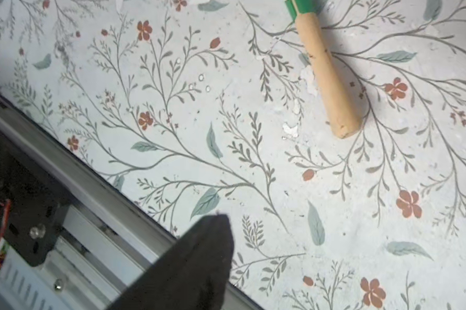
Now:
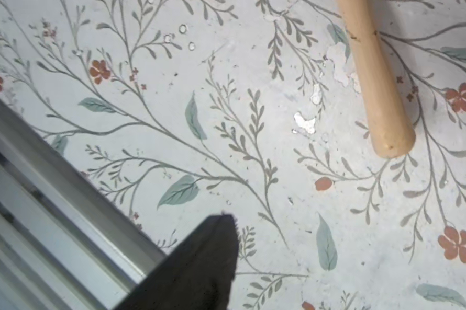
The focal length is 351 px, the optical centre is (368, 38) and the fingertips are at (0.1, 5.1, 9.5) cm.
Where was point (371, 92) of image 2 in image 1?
[326, 93]
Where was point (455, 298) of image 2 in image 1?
[416, 249]
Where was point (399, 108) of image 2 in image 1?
[347, 102]
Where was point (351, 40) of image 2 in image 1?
[311, 60]
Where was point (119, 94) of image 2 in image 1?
[159, 134]
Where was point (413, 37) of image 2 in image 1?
[357, 52]
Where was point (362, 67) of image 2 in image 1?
[318, 77]
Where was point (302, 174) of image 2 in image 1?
[293, 170]
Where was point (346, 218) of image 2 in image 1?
[327, 199]
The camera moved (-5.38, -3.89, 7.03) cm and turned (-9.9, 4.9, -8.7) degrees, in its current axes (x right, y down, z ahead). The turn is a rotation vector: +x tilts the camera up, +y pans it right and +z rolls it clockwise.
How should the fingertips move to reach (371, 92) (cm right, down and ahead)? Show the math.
Same point in image 1: (326, 93)
Lens distortion: small
Corrected for the turn = (326, 93) rotated by (9.9, -4.9, 8.7) degrees = (292, 23)
Shift in x = 292 - 371 = -79 px
Pixels from centre = 292 - 368 = -76 px
Depth = (focal length · move right - pixels from centre · move ahead) / shift = (351 · (-5.38) - (-76) · 7.03) / (-79) = (-1888.38 - (-534.28)) / (-79) = -1354.1 / (-79) = 17.1 cm
Right of the camera ≈ 0.2 cm
Down from the camera ≈ 2.5 cm
From the fingertips = (right, down, depth) - fingertips = (0.2, 2.5, 17.1) - (0.1, 5.1, 9.5) = (0.1, -2.6, 7.6) cm
Would the fingertips close on that exact spot? no
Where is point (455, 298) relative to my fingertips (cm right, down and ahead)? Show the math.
Same point in image 1: (416, 249)
Lens distortion: small
Corrected for the turn = (416, 249) rotated by (9.9, -4.9, 8.7) degrees = (358, 175)
Shift in y = 175 - 298 = -123 px
Pixels from centre = 175 - 38 = 137 px
Depth = (focal length · move down - pixels from centre · move ahead) / shift = (351 · (-3.89) - 137 · 7.03) / (-123) = (-1365.39 - 963.11) / (-123) = -2328.5 / (-123) = 18.9 cm
Right of the camera ≈ 4.7 cm
Down from the camera ≈ 13.1 cm
From the fingertips = (right, down, depth) - fingertips = (4.7, 13.1, 18.9) - (0.1, 5.1, 9.5) = (4.6, 8.0, 9.4) cm
Would the fingertips close on that exact spot? no
